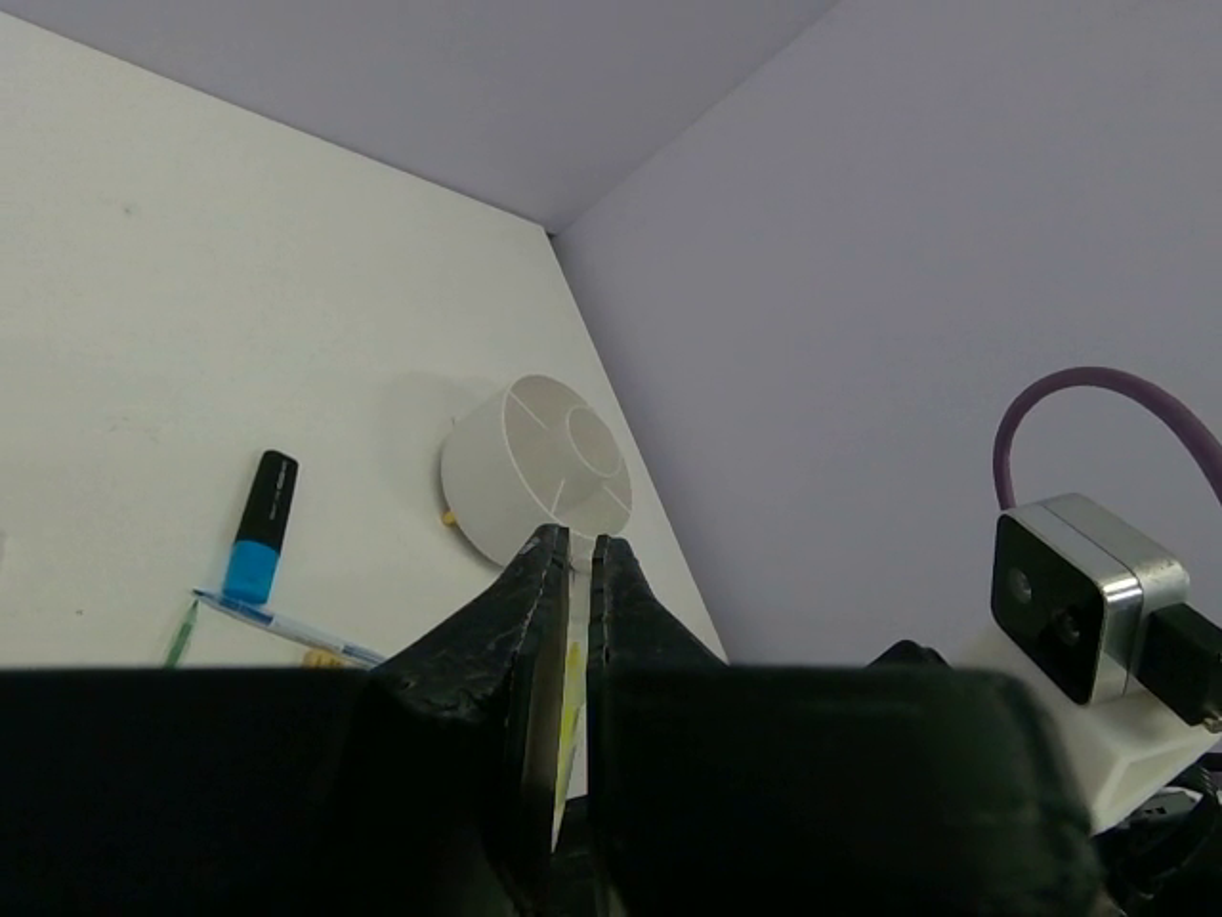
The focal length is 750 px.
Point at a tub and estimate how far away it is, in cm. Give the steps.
Location: (535, 469)
Endpoints: (460, 531), (609, 430)
Span in the image = sqrt((609 - 460)**2 + (531 - 430)**2) = 180 px
Actual span ~ 14.2 cm
Distance from the camera = focal length * actual span / span in the image = 750 * 14.2 / 180 = 59.2 cm
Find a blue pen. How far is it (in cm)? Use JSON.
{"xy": [287, 627], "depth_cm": 44.4}
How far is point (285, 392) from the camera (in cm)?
52.5
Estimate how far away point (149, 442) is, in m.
0.432
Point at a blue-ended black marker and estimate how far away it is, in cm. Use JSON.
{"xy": [260, 526], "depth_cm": 44.7}
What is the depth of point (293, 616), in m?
0.452
